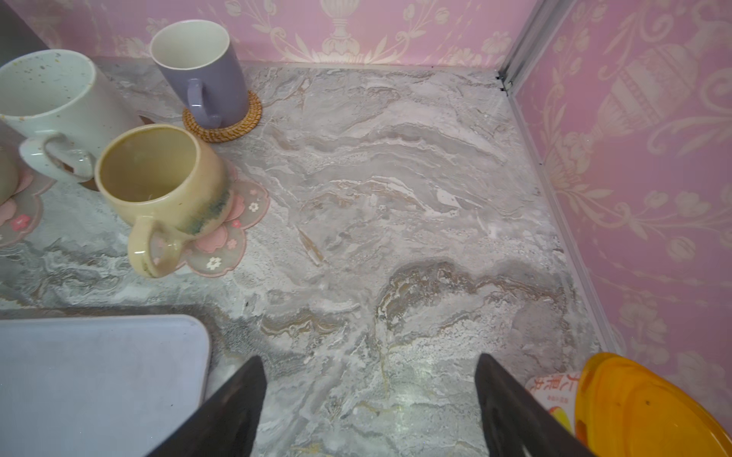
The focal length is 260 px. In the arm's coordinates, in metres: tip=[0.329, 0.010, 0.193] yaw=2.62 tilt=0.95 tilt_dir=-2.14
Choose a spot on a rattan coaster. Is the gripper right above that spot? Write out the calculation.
Rattan coaster: pixel (235, 133)
Spot straight below the gripper: (352, 368)
Offset right in the image ~ -0.169 m
Offset up in the image ~ 0.272 m
Image right, in the arm's axes = (cos(yaw), sin(yaw)) = (cos(2.62), sin(2.62)) = (-0.867, 0.498)
Image up, in the arm's axes = (-sin(yaw), cos(yaw)) = (-0.498, -0.867)
Move = offset right * image right + offset up * image up = -0.169 * (-0.867, 0.498) + 0.272 * (-0.498, -0.867) = (0.011, -0.320) m
Target = tip + move = (0.329, 0.010) + (0.011, -0.320) = (0.340, -0.310) m
Length of the move = sqrt(0.011**2 + (-0.320)**2) = 0.320 m
Lined up (within 0.02 m)? 0.320 >= 0.02, so no
